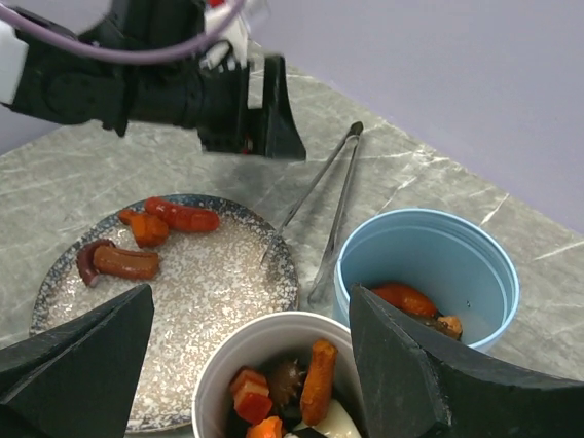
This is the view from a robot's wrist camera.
gripper-closest of the speckled plate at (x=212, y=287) and the blue cup at (x=432, y=251): The blue cup
